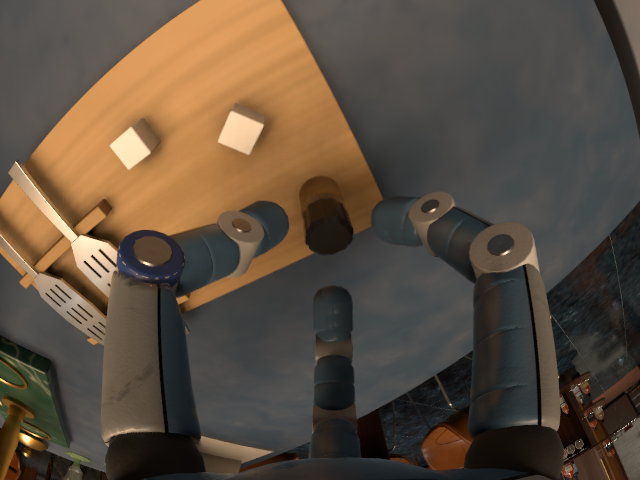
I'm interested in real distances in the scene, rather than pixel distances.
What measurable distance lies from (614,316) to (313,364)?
3.324 m

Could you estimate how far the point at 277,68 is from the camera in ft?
0.435

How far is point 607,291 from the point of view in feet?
5.882

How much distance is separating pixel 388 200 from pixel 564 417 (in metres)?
4.010

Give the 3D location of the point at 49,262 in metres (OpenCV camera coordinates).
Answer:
(-0.180, 0.015, 0.166)

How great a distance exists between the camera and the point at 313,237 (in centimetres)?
14.2

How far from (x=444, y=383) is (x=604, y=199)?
2.267 metres

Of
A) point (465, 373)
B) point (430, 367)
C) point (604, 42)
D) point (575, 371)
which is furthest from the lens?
point (575, 371)

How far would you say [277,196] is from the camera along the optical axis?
173mm

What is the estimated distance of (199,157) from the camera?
0.153 m

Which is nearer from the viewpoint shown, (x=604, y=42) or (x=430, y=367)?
(x=604, y=42)

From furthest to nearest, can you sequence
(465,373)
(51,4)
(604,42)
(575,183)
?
(465,373), (575,183), (604,42), (51,4)

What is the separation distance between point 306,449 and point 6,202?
3.229 meters

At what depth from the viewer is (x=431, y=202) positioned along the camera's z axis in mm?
104

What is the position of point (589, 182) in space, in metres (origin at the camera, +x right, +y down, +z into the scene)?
(0.217, -0.046, 0.199)

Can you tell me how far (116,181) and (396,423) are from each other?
2.942 metres

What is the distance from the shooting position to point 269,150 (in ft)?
0.513

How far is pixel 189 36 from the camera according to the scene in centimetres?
11.7

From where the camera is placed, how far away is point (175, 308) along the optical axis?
0.223 feet

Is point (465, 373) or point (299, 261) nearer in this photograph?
point (299, 261)

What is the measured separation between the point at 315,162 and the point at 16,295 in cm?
28.7

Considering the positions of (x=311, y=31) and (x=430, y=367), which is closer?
(x=311, y=31)

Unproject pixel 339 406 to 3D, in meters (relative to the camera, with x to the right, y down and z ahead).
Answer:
(0.008, 0.067, 0.121)
